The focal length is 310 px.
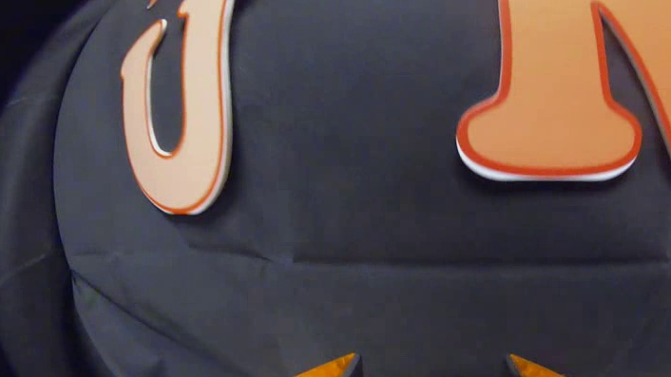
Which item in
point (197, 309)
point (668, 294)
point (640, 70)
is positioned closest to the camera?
point (640, 70)

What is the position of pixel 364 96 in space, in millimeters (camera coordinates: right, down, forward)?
(17, -77, 214)

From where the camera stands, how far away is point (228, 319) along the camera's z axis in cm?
39.2

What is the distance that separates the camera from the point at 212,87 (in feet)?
0.771

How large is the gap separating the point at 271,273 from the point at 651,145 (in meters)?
0.376

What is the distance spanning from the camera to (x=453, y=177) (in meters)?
0.205

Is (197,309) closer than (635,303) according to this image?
No

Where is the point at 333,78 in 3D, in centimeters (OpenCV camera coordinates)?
(-0.7, -9.3, 21.4)

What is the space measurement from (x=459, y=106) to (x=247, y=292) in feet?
1.063

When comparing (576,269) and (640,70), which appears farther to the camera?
(576,269)

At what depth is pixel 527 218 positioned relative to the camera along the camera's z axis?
7.32 inches

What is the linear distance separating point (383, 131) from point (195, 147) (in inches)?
6.73

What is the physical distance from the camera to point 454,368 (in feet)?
0.883

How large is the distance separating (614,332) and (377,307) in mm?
258

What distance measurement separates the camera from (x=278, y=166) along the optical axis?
26.3 cm

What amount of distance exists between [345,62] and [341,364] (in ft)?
0.704

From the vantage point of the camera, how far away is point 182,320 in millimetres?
447

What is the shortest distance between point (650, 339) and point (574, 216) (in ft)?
0.767

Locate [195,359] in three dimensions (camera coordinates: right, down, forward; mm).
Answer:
(-332, 368, 501)

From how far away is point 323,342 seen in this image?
1.071ft

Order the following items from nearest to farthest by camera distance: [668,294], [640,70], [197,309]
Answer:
1. [640,70]
2. [668,294]
3. [197,309]

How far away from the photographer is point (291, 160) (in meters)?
0.257
